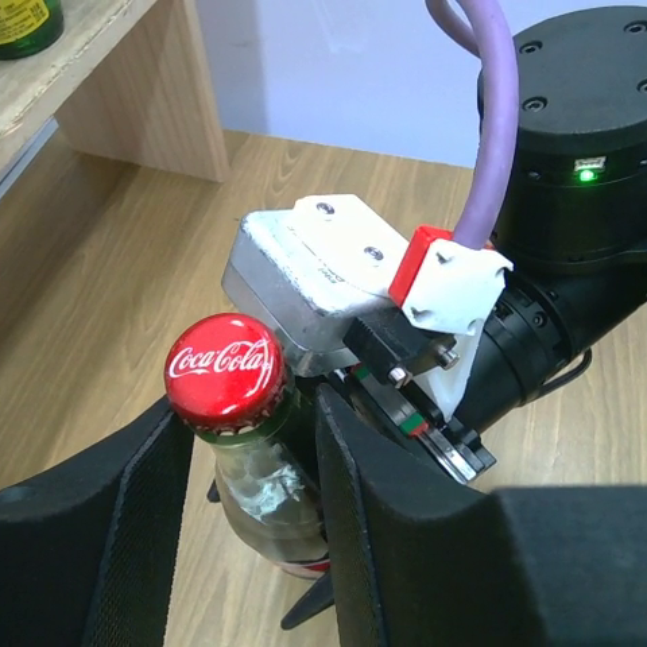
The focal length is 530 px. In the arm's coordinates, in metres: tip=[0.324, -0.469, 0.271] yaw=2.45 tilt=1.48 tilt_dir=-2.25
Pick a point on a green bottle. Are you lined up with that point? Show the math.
Green bottle: at (8, 30)
Going straight down, the gripper lands at: (251, 396)
Offset right in the picture ≈ -0.146 m
Offset up in the picture ≈ 0.242 m
Picture right, in the arm's axes = (cos(yaw), sin(yaw)) = (cos(2.45), sin(2.45)) = (-0.770, 0.638)
Picture up, in the arm's axes = (-sin(yaw), cos(yaw)) = (-0.638, -0.770)
Move = offset right × picture right + offset up × picture up = -0.146 × (-0.770, 0.638) + 0.242 × (-0.638, -0.770) = (-0.042, -0.279) m
Target = tip + move = (0.324, -0.469) + (-0.042, -0.279) = (0.282, -0.748) m
Distance to move = √((-0.042)² + (-0.279)²) = 0.282 m
Lined up (within 0.02 m)? 0.282 ≥ 0.02, so no
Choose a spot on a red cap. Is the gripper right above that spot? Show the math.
Red cap: at (224, 364)
Going straight down, the gripper lands at: (251, 396)
Offset right in the picture ≈ 0.001 m
Offset up in the picture ≈ -0.015 m (measured parallel to the ground, though from here the point appears above the landing spot)
Picture right, in the arm's axes = (cos(yaw), sin(yaw)) = (cos(2.45), sin(2.45)) = (-0.770, 0.638)
Picture up, in the arm's axes = (-sin(yaw), cos(yaw)) = (-0.638, -0.770)
Move = offset right × picture right + offset up × picture up = 0.001 × (-0.770, 0.638) + (-0.015) × (-0.638, -0.770) = (0.009, 0.012) m
Target = tip + move = (0.324, -0.469) + (0.009, 0.012) = (0.333, -0.457) m
Distance to move = √(0.009² + 0.012²) = 0.015 m
Lined up (within 0.02 m)? 0.015 < 0.02, so yes
